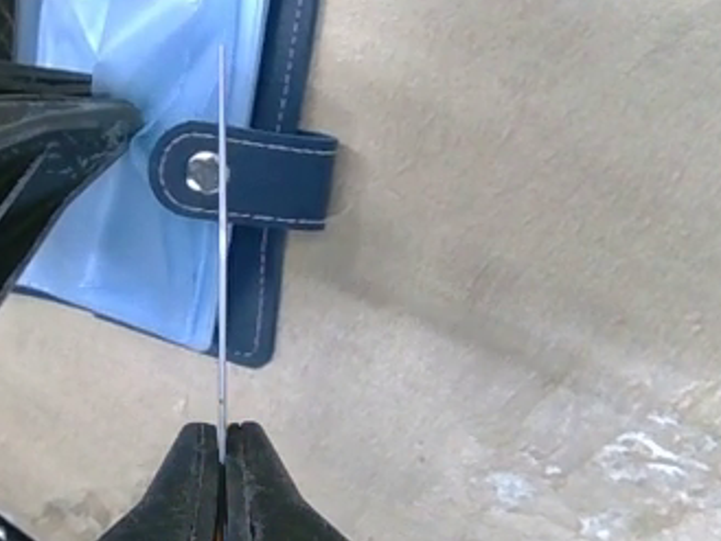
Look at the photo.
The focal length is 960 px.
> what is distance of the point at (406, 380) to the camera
About 0.234 m.
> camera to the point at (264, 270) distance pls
About 0.243 m.
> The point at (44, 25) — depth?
About 0.250 m.
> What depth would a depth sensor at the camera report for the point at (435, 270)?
About 0.226 m.
